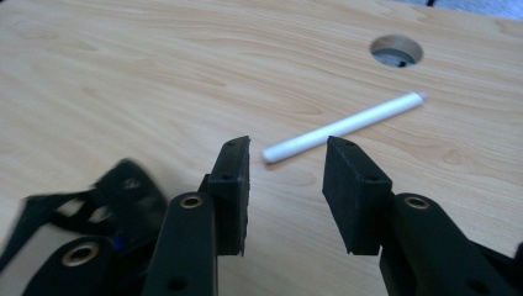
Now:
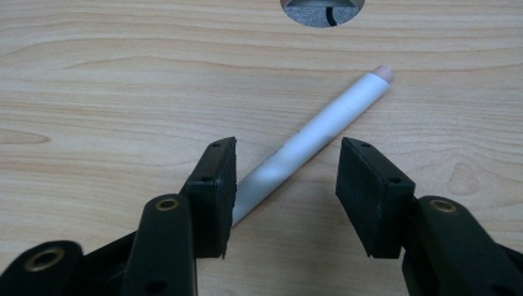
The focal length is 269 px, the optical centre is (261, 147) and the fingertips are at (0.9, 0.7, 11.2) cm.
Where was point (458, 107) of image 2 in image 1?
[461, 123]
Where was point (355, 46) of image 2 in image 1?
[409, 80]
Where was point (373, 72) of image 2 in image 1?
[415, 92]
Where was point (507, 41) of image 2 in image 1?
[503, 98]
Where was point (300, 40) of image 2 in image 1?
[376, 70]
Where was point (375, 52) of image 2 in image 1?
[420, 86]
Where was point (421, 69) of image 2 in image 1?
[445, 100]
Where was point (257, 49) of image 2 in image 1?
[350, 69]
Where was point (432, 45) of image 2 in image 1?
[456, 89]
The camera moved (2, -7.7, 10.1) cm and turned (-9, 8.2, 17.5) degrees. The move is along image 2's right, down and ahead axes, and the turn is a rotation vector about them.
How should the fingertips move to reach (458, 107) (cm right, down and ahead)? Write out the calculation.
Match in image 1: (461, 123)
Lens distortion: small
With the camera's turn undone = (461, 123) rotated by (9, -8.2, -17.5) degrees = (392, 33)
Disparity in y = 33 - 107 = -74 px
Pixels from centre = 33 - 147 = -114 px
Depth = (focal length * move down - pixels from centre * move ahead) / disparity = (269 * (-7.7) - (-114) * 10.1) / (-74) = (-2071.3 - (-1151.4)) / (-74) = -919.9 / (-74) = 12.4 cm
Right of the camera = (x - centre x) * depth / focal length = (458 - 261) * 12.4 / 269 = 9.1 cm
Down from the camera = (y - centre y) * depth / focal length = (107 - 147) * 12.4 / 269 = -1.8 cm
Offset = (right, down, depth) - fingertips = (9.1, -1.8, 12.4) - (0.9, 0.7, 11.2) = (8.2, -2.5, 1.2) cm
Would closing now pinch that exact spot? no
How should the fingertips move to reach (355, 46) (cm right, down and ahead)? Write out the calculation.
Match in image 1: (409, 80)
Lens distortion: small
With the camera's turn undone = (409, 80) rotated by (9, -8.2, -17.5) degrees = (338, 2)
Disparity in y = 2 - 46 = -44 px
Pixels from centre = 2 - 147 = -145 px
Depth = (focal length * move down - pixels from centre * move ahead) / disparity = (269 * (-7.7) - (-145) * 10.1) / (-44) = (-2071.3 - (-1464.5)) / (-44) = -606.8 / (-44) = 13.8 cm
Right of the camera = (x - centre x) * depth / focal length = (355 - 261) * 13.8 / 269 = 4.8 cm
Down from the camera = (y - centre y) * depth / focal length = (46 - 147) * 13.8 / 269 = -5.2 cm
Offset = (right, down, depth) - fingertips = (4.8, -5.2, 13.8) - (0.9, 0.7, 11.2) = (3.9, -5.9, 2.6) cm
Would closing now pinch that exact spot? no
